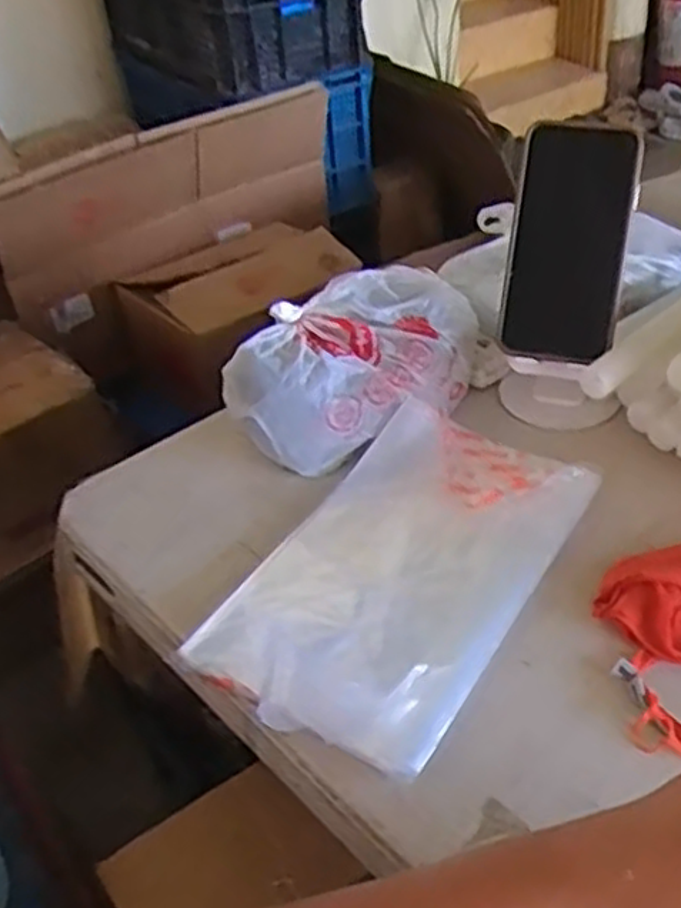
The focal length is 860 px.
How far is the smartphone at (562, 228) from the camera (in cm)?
58.7
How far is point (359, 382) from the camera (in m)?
0.59
